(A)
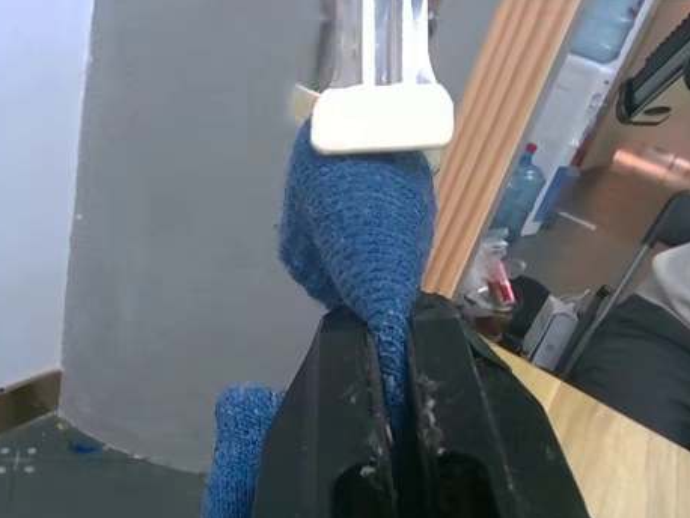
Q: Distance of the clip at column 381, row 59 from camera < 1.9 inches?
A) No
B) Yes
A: A
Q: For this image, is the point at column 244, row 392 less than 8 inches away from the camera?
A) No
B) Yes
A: B
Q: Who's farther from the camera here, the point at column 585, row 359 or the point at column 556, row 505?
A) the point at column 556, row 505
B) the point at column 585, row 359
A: B
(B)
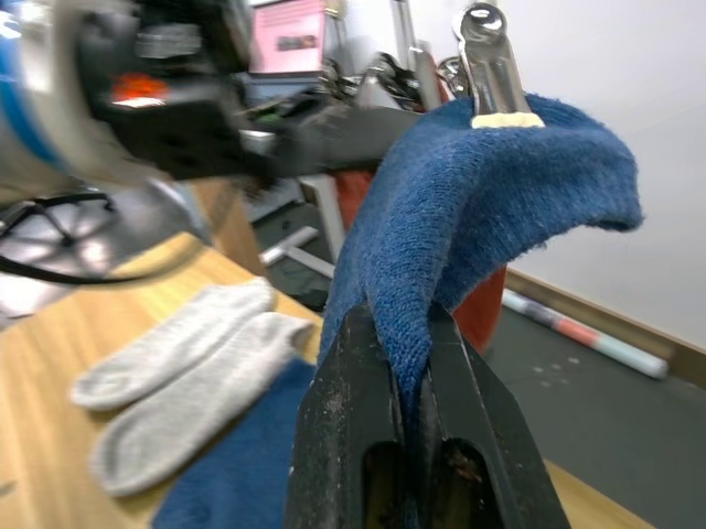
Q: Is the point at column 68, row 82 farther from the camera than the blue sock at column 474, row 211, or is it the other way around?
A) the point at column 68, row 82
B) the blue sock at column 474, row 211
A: A
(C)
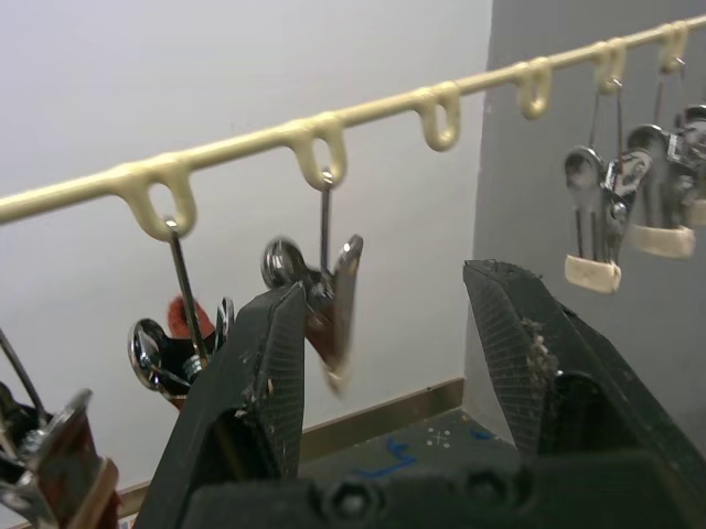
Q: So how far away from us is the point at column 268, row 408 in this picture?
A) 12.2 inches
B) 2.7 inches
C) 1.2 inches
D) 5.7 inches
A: B
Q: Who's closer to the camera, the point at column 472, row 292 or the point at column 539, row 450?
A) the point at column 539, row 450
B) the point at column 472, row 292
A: A
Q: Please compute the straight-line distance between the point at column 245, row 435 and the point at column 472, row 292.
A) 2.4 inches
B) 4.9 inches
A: A
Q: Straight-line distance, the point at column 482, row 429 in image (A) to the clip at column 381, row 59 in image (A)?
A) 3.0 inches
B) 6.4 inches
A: A
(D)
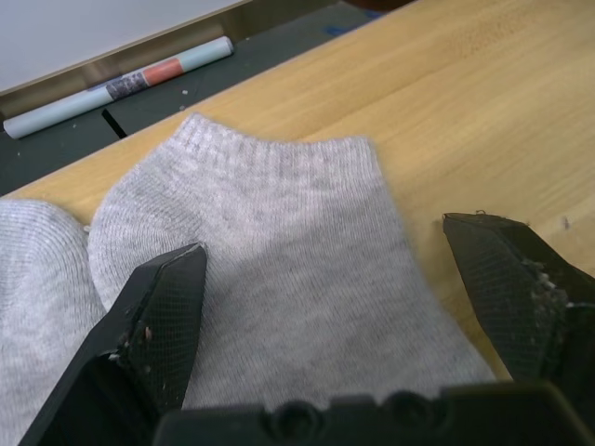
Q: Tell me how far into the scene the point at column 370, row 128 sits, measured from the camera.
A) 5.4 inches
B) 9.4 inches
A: A
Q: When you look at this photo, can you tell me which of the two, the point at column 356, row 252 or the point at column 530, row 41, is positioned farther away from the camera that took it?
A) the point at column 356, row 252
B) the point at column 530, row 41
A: B
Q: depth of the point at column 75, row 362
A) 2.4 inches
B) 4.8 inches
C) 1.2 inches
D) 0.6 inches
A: A
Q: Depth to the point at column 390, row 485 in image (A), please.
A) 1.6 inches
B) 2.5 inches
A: B
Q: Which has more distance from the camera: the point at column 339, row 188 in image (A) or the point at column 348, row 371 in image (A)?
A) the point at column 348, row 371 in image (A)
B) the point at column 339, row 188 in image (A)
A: B
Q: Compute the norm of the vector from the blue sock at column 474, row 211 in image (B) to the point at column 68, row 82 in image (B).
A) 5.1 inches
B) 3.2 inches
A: A
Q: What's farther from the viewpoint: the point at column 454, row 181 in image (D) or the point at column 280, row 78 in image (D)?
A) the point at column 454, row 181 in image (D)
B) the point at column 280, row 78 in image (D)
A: B
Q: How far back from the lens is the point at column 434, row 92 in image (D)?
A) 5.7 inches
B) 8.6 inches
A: A
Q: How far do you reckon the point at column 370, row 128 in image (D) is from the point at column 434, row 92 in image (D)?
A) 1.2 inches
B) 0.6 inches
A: A
